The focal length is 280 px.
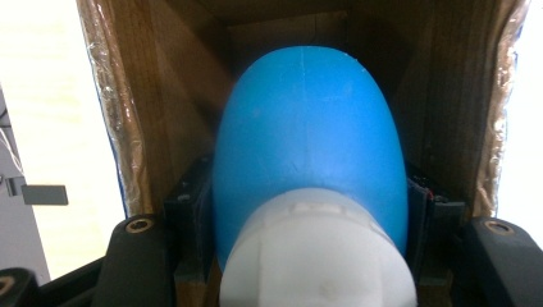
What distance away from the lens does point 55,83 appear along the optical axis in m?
0.250

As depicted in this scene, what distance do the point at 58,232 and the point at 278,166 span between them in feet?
1.054

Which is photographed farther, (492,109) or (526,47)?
(526,47)

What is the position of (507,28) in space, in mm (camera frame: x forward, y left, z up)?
(62, -53, 28)

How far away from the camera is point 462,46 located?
0.076 metres

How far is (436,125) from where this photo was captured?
0.079m

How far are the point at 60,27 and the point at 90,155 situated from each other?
11.4 centimetres

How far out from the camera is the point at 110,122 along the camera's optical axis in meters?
0.072

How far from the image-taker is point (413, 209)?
0.250 ft

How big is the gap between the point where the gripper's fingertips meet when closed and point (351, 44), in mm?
129

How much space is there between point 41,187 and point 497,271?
1.160ft

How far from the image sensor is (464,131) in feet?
0.251

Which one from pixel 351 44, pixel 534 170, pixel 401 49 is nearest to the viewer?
pixel 401 49

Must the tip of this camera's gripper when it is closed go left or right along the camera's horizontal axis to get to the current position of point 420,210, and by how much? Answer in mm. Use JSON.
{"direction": "right", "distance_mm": 29}

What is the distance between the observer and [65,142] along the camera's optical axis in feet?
0.862

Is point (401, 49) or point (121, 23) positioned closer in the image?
point (121, 23)

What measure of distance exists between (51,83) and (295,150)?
0.280 m

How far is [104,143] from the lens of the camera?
0.838ft

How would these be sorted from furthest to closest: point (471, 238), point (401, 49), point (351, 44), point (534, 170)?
point (534, 170) > point (351, 44) > point (401, 49) > point (471, 238)

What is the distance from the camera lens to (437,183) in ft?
0.247

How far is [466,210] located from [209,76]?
12.5 cm

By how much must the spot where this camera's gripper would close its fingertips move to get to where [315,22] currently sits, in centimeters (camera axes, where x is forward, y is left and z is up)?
(9.6, -2.4, 10.7)

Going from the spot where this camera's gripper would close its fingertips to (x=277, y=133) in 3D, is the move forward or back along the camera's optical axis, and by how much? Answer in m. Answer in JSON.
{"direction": "back", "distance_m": 0.041}

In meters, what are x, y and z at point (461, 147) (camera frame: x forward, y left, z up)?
(0.068, -0.047, 0.002)

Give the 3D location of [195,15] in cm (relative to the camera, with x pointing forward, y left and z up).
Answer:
(13.6, 3.8, 6.8)

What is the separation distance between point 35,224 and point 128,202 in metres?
0.320

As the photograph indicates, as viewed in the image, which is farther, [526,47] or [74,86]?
[74,86]
